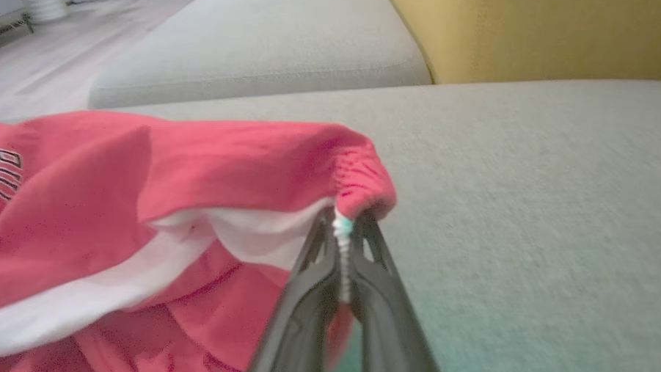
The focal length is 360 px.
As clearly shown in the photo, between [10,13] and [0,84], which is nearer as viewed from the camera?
[0,84]

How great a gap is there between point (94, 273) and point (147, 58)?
554mm

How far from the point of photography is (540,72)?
463 mm

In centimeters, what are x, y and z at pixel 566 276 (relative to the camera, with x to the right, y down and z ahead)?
(10.9, 4.2, 16.2)

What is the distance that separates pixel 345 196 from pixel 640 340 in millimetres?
141

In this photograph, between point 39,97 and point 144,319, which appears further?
point 39,97

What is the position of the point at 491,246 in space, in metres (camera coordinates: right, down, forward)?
(0.081, 0.030, 0.179)

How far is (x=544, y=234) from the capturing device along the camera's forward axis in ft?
0.598

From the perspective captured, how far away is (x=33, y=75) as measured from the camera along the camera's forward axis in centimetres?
176.4

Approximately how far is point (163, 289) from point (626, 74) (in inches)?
23.35

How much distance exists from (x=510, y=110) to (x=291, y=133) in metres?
0.258

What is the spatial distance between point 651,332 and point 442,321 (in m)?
0.085

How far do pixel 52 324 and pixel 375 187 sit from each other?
11.8 centimetres

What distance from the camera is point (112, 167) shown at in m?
0.147

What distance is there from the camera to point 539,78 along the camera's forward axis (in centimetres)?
46.7

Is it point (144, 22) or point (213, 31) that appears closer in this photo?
point (213, 31)

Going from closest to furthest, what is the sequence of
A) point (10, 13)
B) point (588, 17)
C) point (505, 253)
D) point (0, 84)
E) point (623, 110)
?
point (505, 253) → point (623, 110) → point (588, 17) → point (0, 84) → point (10, 13)

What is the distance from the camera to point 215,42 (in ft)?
1.972

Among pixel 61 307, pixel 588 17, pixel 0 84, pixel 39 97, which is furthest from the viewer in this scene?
pixel 0 84

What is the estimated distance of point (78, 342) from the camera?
0.423 feet

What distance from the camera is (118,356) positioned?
126 millimetres

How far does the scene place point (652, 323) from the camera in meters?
0.142

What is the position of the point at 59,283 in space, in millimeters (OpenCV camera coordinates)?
(-102, 37, 136)
